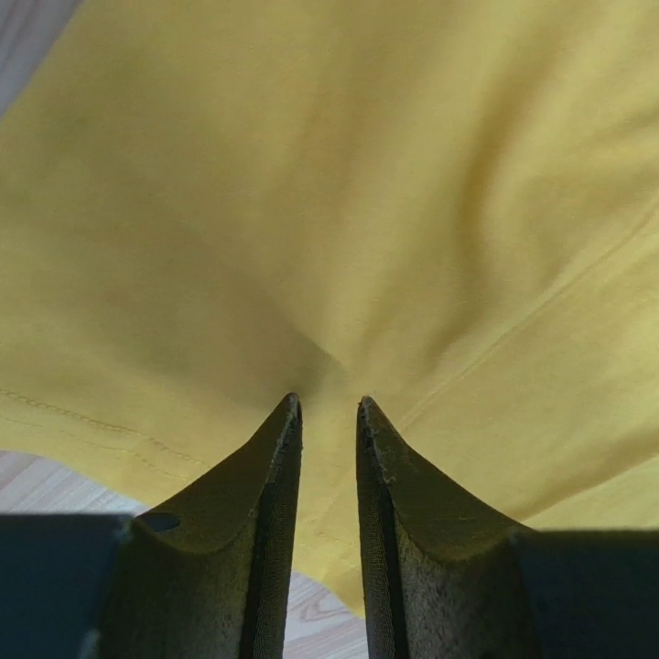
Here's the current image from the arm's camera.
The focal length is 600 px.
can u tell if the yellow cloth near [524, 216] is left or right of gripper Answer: Confirmed: right.
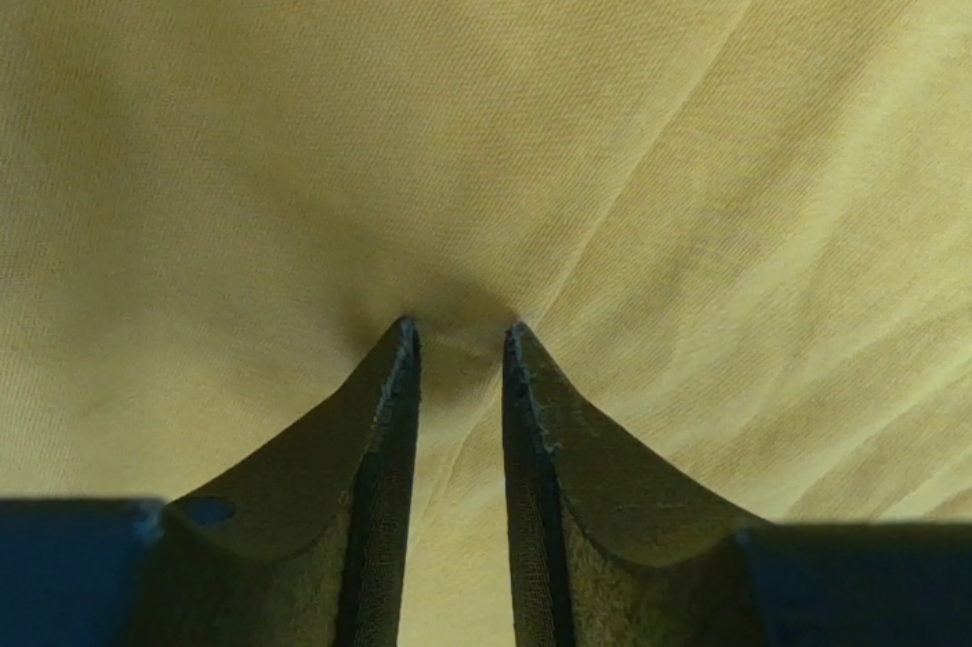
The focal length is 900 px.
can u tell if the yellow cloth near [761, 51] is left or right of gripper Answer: Confirmed: right.
